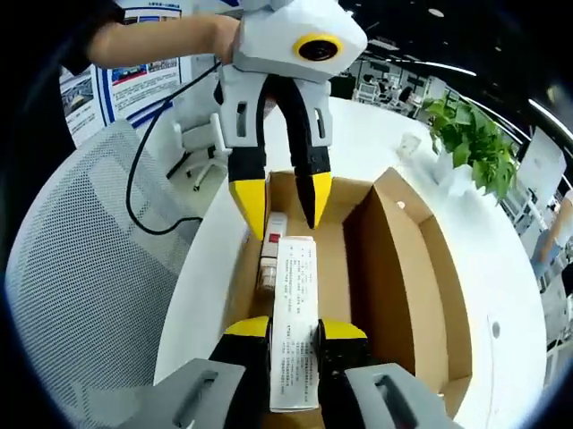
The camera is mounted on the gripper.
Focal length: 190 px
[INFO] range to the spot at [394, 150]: 58.3 centimeters
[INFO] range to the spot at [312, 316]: 10.4 centimeters
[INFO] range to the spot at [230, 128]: 10.4 centimeters
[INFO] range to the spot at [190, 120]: 132.8 centimeters
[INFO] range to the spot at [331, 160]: 46.4 centimeters
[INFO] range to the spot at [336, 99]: 113.8 centimeters
